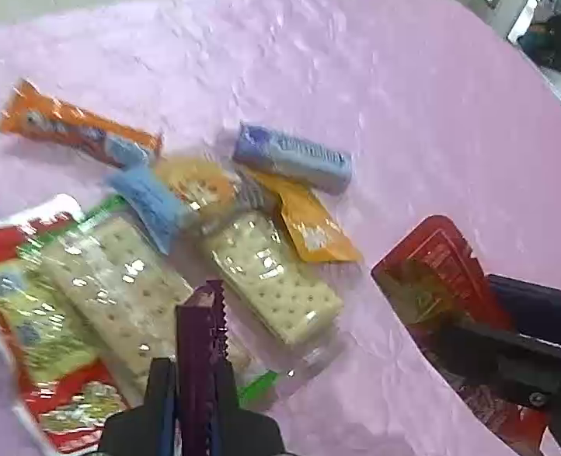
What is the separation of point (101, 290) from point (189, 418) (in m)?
0.141

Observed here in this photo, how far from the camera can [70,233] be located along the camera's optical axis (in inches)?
9.26

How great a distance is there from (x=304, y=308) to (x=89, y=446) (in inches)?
5.03

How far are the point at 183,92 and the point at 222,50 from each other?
7.0cm

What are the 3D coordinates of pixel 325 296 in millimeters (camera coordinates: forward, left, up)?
(255, -25, -36)

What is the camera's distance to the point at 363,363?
25.8cm

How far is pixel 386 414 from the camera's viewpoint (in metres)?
0.244

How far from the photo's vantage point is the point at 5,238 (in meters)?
0.228

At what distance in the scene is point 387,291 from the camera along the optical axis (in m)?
0.143

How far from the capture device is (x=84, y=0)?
1.110 m

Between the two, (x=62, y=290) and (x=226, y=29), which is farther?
(x=226, y=29)

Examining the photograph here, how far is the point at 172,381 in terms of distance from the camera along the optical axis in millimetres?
104

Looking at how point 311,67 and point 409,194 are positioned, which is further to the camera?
point 311,67

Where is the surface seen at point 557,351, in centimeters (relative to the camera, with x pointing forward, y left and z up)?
(11.5, -7.9, -3.3)

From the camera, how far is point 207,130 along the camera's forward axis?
0.324 meters

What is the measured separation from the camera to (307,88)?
0.382m

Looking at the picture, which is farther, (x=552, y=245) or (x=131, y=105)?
(x=552, y=245)

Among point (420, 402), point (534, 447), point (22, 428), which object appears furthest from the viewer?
point (420, 402)

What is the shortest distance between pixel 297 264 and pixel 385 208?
9.9 cm

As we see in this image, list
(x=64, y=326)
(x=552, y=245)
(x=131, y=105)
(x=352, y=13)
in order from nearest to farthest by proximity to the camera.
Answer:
(x=64, y=326)
(x=131, y=105)
(x=552, y=245)
(x=352, y=13)

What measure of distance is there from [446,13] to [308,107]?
358mm

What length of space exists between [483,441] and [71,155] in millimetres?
312

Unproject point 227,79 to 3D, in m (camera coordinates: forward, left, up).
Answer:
(0.363, 0.039, 0.117)
